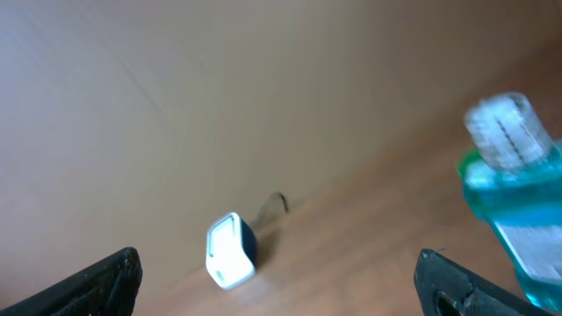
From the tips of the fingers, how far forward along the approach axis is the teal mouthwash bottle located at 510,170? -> ~7.9 cm.
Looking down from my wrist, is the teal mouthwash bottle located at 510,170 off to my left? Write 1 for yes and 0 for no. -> 0
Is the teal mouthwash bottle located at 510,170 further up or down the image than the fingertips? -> Up.
